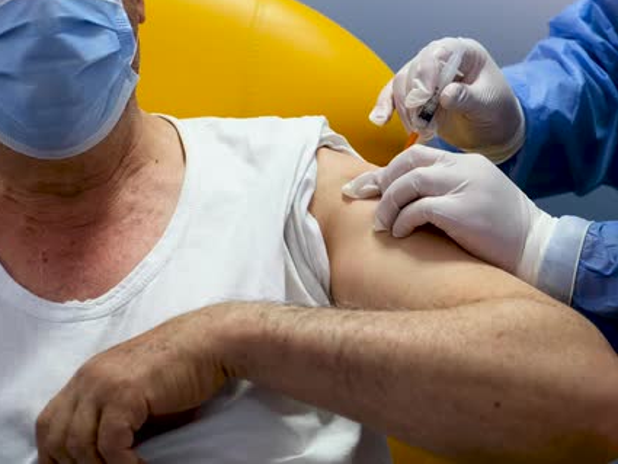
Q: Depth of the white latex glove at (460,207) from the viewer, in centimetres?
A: 135.3
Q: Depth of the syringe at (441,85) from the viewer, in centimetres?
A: 154.7
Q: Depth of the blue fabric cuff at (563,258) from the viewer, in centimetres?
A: 142.4
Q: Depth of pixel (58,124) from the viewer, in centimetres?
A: 132.0
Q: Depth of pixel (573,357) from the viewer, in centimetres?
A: 122.2
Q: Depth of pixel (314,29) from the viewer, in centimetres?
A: 166.2
